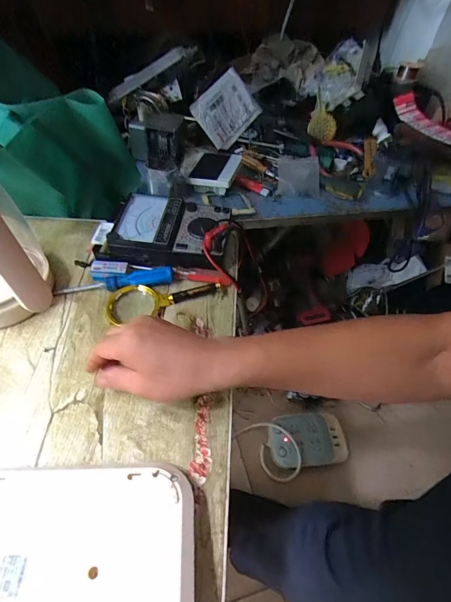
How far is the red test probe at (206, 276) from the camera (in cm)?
47.7
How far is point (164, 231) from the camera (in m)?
0.490
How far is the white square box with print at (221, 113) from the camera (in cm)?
71.4
